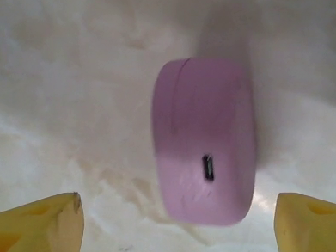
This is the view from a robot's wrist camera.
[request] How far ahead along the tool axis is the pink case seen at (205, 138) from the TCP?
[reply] 0.013 meters
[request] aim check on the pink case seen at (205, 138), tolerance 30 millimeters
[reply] yep
